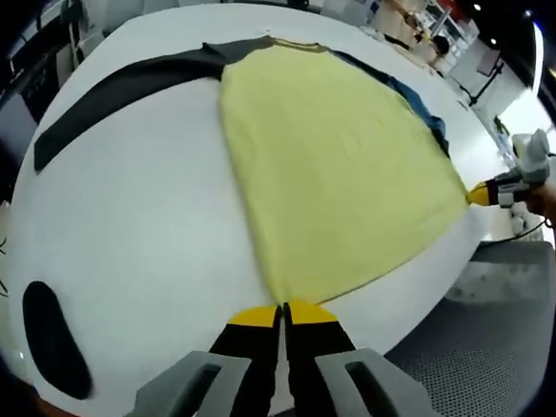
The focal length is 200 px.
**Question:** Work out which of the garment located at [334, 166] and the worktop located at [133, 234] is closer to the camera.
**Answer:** the worktop

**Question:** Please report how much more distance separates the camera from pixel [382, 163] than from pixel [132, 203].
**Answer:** 0.074 m

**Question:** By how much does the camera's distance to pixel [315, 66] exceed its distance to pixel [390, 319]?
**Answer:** 0.141 m

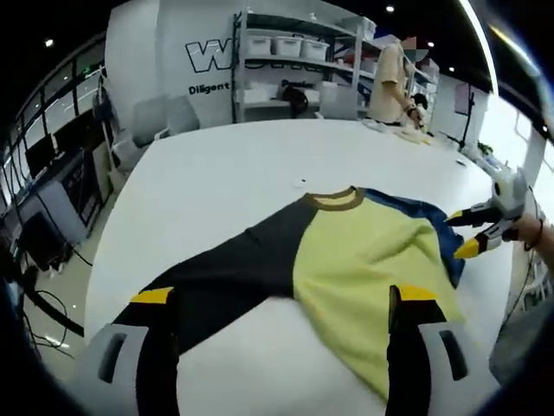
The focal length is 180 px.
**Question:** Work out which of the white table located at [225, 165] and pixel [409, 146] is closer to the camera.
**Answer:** the white table located at [225, 165]

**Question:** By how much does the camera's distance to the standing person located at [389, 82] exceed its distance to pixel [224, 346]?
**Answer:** 0.798 m

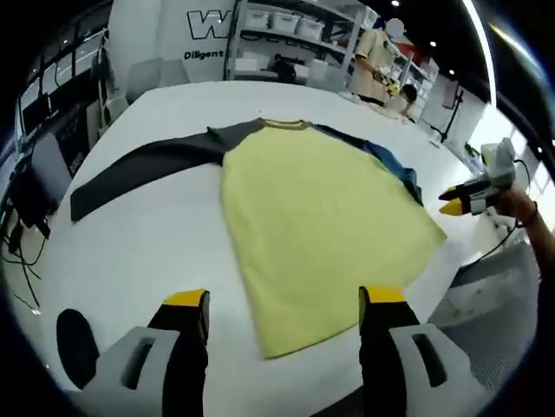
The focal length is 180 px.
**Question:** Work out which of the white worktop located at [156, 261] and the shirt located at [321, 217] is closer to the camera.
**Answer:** the white worktop

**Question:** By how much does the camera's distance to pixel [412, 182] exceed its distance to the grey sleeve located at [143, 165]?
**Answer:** 0.084 m

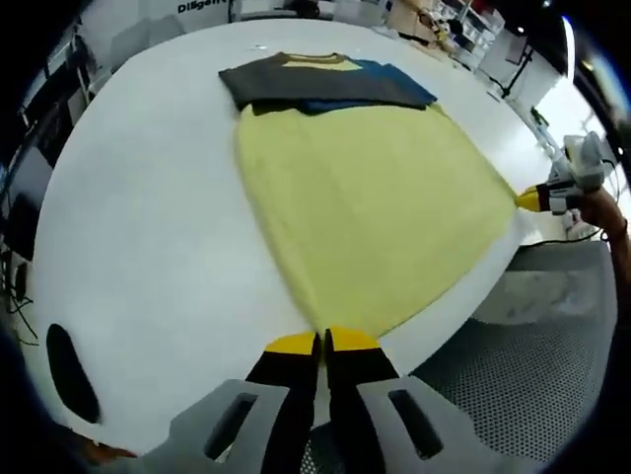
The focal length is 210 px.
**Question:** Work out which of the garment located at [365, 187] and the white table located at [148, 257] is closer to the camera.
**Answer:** the white table

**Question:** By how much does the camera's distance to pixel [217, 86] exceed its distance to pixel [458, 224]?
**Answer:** 0.032 m

